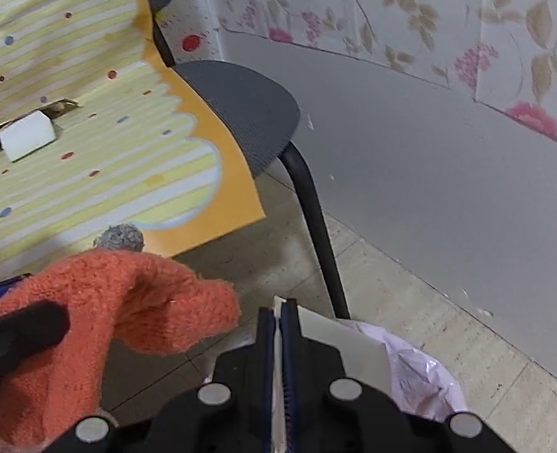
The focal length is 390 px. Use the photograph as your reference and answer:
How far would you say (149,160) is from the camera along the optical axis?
1.031ft

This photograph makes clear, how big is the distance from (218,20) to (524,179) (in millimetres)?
744

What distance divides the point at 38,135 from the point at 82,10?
0.730 feet

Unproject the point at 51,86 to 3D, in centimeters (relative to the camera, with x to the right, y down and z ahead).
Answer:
(-35.6, -22.0, 50.2)

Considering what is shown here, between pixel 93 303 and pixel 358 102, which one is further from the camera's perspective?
pixel 358 102

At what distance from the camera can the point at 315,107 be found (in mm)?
725

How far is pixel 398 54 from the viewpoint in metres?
0.492

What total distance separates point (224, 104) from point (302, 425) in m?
0.334

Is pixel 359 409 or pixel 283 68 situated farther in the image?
pixel 283 68

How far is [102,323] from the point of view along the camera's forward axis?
0.412 feet

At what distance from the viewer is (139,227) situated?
27.7 centimetres

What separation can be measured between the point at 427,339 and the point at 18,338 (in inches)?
26.37

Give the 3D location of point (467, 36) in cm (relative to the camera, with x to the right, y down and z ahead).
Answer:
(23.1, -22.9, 38.6)

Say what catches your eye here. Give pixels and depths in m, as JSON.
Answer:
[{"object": "grey chair", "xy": [246, 109], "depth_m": 0.345}, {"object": "pale pink bag", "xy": [422, 380], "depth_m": 0.346}, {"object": "white sponge block", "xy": [24, 133], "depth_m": 0.386}]

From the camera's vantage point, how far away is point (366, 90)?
0.588 meters

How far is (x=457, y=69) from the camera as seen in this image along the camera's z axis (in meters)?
0.428

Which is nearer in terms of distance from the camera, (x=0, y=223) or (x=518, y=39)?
(x=0, y=223)

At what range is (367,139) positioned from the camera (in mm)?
653
